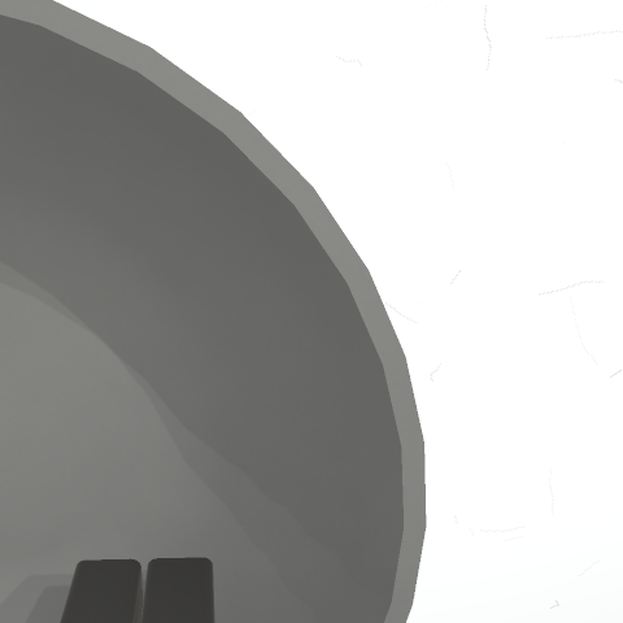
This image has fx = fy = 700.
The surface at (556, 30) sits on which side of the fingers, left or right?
Right

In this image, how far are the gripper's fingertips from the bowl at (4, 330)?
2.1 inches

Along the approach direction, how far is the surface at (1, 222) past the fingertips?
0.6 inches

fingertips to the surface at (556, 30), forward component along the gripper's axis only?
0.8 inches

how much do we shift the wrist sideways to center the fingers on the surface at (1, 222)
Left by 0.9 inches

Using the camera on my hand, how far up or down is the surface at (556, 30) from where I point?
Up by 3.7 inches

